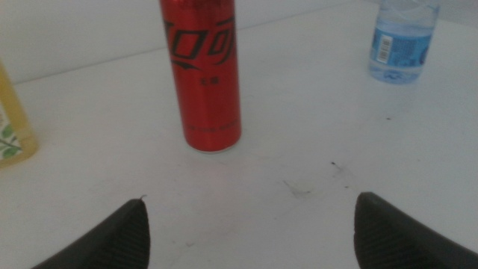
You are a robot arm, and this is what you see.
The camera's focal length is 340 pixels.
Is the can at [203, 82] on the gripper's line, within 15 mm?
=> nope
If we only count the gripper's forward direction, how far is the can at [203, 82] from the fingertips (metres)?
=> 0.170 m
